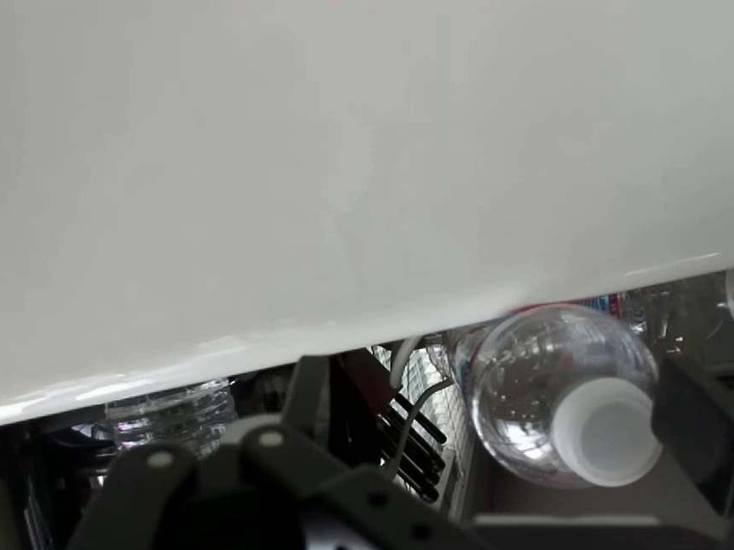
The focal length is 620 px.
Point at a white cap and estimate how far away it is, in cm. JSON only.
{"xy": [608, 447], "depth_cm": 16.6}
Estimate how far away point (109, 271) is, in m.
0.235
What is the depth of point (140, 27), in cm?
21.9
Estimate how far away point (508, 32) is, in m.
0.199
